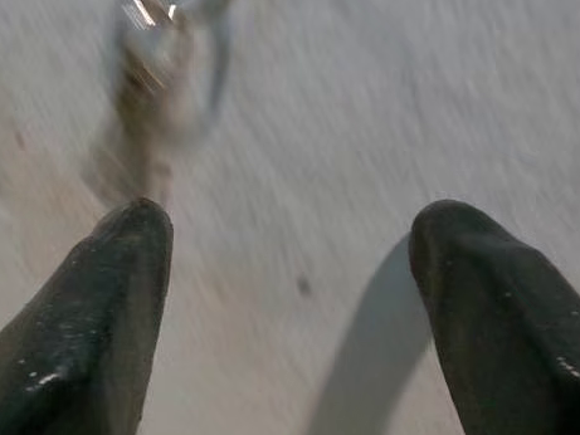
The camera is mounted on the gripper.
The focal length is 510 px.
> ok so the surface at [201, 4] and the surface at [540, 142], which one is further away from the camera in this shot
the surface at [201, 4]
> Tell me the distance from the viewpoint to the surface at [20, 29].
roughly 0.151 m
> Is the surface at [214, 132] set back farther from the camera than the surface at [561, 194]? Reply YES or NO.
YES
> How far is the surface at [156, 132] from me, looking through this camera?
roughly 0.135 m
> Give me the depth of the surface at [183, 81].
roughly 0.125 m
